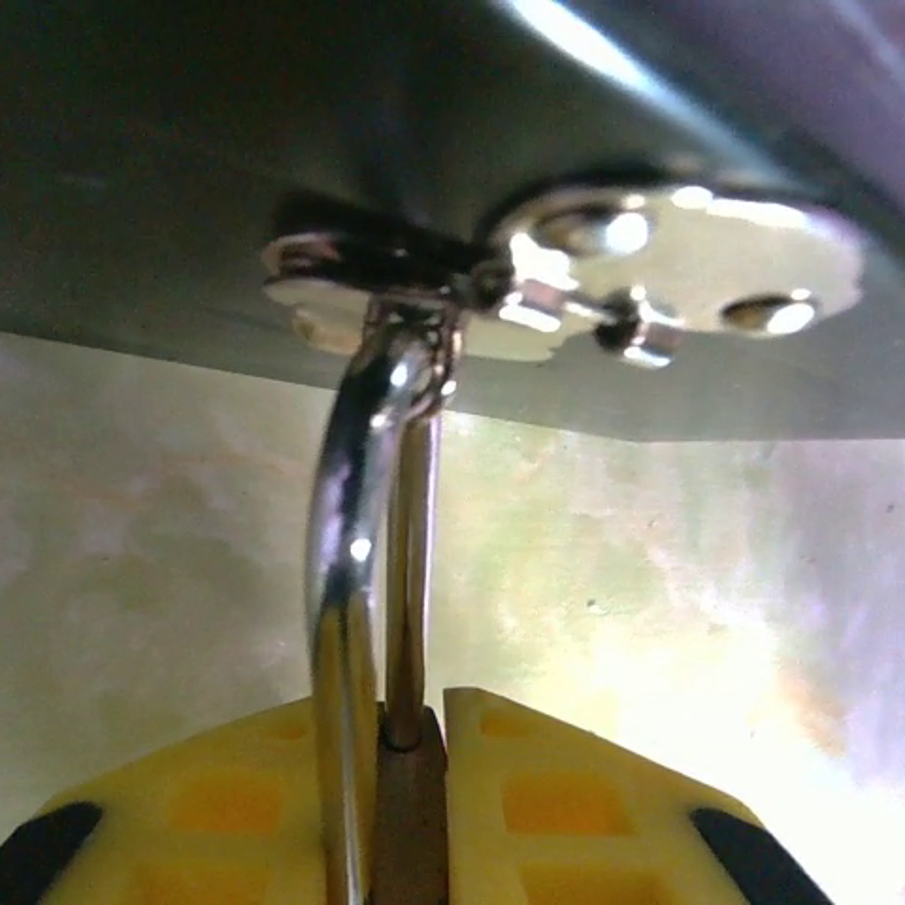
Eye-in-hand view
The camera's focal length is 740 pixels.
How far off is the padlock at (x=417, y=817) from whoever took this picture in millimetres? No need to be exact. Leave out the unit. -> 69
